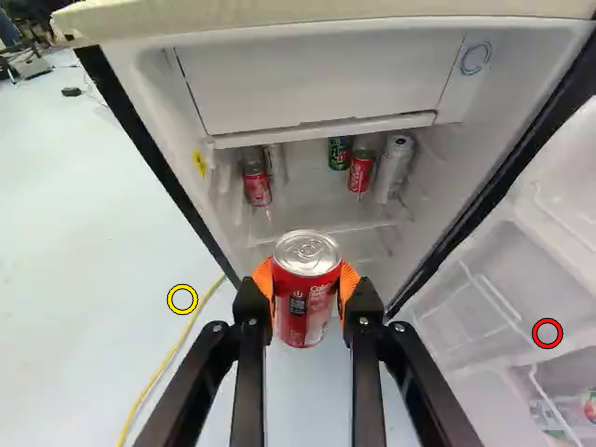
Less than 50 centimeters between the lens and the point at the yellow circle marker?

Nope

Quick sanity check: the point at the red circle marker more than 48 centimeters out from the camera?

Nope

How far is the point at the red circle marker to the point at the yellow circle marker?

94.2 centimeters

